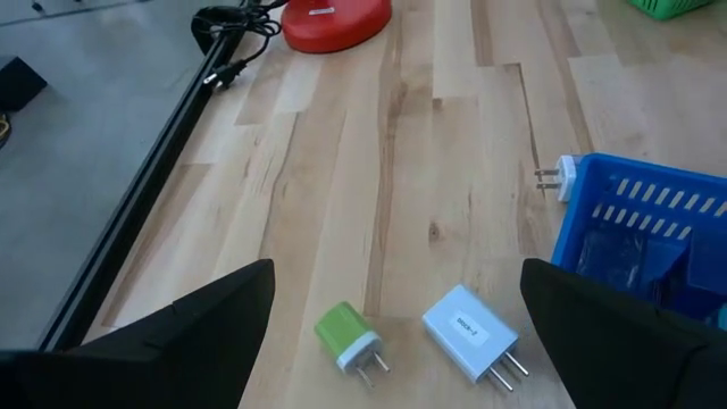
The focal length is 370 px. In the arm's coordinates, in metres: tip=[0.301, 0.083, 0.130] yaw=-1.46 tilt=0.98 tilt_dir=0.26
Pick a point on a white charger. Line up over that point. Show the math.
White charger: at (473, 335)
Where the gripper would land: (436, 373)
Error right in the image ≈ 0.025 m
Error up in the image ≈ 0.015 m
Image right, in the arm's axes = (cos(yaw), sin(yaw)) = (cos(-1.46), sin(-1.46)) = (0.111, -0.994)
Image up, in the arm's axes = (-sin(yaw), cos(yaw)) = (0.994, 0.111)
Move = error right * image right + error up * image up = 0.025 * (0.111, -0.994) + 0.015 * (0.994, 0.111) = (0.018, -0.023) m
Goal = tip + move = (0.301, 0.083) + (0.018, -0.023) = (0.319, 0.060) m
Length of the move = sqrt(0.018^2 + (-0.023)^2) = 0.029 m
Lined up before the move (within 0.02 m)? 0.029 >= 0.02, so no
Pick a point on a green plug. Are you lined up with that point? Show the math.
Green plug: at (349, 339)
Where the gripper would land: (436, 373)
Error right in the image ≈ -0.049 m
Error up in the image ≈ 0.015 m
Image right, in the arm's axes = (cos(yaw), sin(yaw)) = (cos(-1.46), sin(-1.46)) = (0.111, -0.994)
Image up, in the arm's axes = (-sin(yaw), cos(yaw)) = (0.994, 0.111)
Move = error right * image right + error up * image up = -0.049 * (0.111, -0.994) + 0.015 * (0.994, 0.111) = (0.009, 0.050) m
Goal = tip + move = (0.301, 0.083) + (0.009, 0.050) = (0.310, 0.133) m
Length of the move = sqrt(0.009^2 + 0.050^2) = 0.051 m
Lined up (within 0.02 m)? 0.051 >= 0.02, so no
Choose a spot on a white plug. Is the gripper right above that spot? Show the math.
White plug: at (563, 174)
Where the gripper would land: (436, 373)
Error right in the image ≈ 0.104 m
Error up in the image ≈ 0.121 m
Image right, in the arm's axes = (cos(yaw), sin(yaw)) = (cos(-1.46), sin(-1.46)) = (0.111, -0.994)
Image up, in the arm's axes = (-sin(yaw), cos(yaw)) = (0.994, 0.111)
Move = error right * image right + error up * image up = 0.104 * (0.111, -0.994) + 0.121 * (0.994, 0.111) = (0.132, -0.090) m
Goal = tip + move = (0.301, 0.083) + (0.132, -0.090) = (0.433, -0.007) m
Length of the move = sqrt(0.132^2 + (-0.090)^2) = 0.160 m
Lined up (within 0.02 m)? 0.160 >= 0.02, so no
